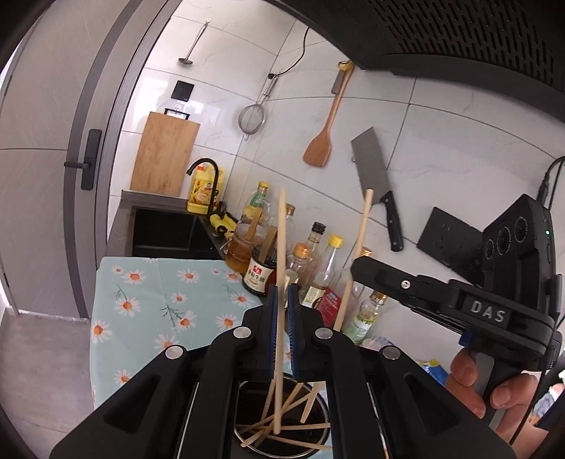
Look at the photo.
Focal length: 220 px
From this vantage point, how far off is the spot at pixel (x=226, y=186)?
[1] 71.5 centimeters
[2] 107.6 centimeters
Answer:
2
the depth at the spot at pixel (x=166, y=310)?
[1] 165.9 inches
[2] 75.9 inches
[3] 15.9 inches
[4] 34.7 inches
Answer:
3
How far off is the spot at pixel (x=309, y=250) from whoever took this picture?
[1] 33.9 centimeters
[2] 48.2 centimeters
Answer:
2
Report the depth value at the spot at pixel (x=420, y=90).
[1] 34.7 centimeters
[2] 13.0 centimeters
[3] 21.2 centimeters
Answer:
1
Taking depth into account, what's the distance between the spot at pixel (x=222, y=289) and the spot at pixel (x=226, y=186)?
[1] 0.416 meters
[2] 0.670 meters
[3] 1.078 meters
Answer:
2
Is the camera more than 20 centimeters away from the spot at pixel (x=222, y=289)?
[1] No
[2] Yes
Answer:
2
